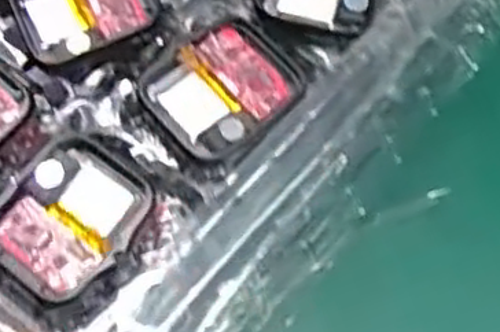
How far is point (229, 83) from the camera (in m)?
0.271
